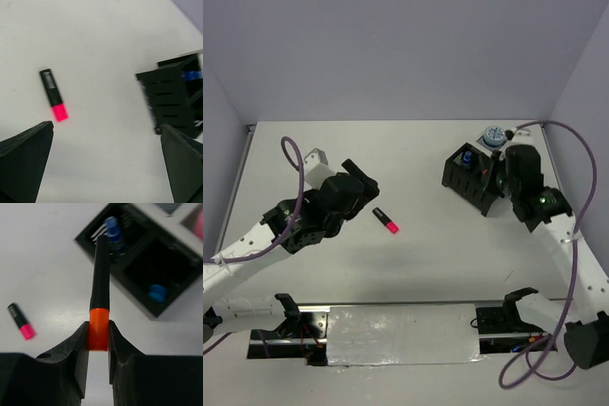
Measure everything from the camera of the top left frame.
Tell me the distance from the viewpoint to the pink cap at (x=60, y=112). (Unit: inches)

15.5 in

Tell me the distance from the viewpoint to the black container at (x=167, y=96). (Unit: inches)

19.2 in

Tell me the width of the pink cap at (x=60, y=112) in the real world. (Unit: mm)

24 mm

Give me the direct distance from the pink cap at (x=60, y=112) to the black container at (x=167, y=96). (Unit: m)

0.257 m

